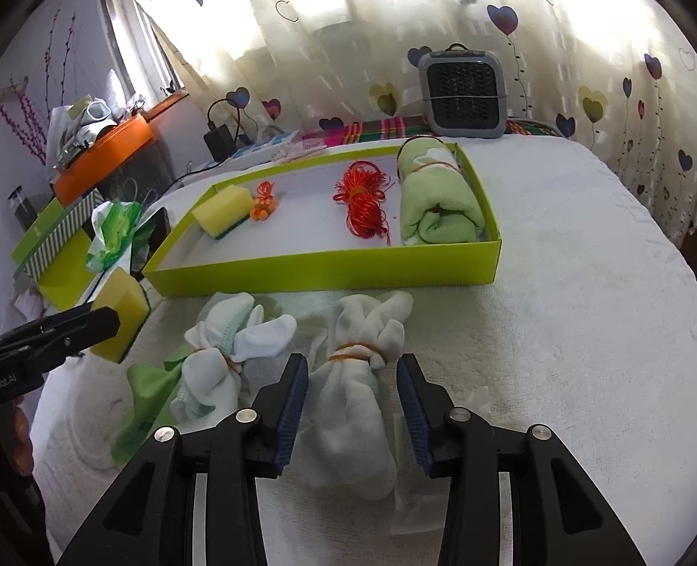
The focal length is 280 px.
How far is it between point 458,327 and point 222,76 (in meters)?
0.565

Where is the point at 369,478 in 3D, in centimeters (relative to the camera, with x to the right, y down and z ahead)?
(0.8, 7.8, 9.3)

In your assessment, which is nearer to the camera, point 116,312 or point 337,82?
point 116,312

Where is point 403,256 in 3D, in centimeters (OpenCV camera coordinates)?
(2.9, -1.4, 14.8)

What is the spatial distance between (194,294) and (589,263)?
0.308 metres

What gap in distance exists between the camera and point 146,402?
0.125 meters

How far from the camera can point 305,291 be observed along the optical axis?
0.185 metres

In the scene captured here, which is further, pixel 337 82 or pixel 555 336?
pixel 337 82

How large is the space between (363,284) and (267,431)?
0.373 feet

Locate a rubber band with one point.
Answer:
(356,357)

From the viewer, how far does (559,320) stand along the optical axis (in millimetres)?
126

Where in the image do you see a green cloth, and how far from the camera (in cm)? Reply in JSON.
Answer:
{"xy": [144, 396], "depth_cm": 12.6}

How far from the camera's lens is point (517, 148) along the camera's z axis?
276 mm

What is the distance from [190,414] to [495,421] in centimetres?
14.5

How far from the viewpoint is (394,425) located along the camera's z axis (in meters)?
0.115

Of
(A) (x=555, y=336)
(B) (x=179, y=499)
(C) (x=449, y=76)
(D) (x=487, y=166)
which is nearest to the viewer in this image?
(B) (x=179, y=499)

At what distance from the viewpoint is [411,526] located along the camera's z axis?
8.1 cm

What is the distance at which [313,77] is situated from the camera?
1.331 ft

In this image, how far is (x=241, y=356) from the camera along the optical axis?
13.3 cm
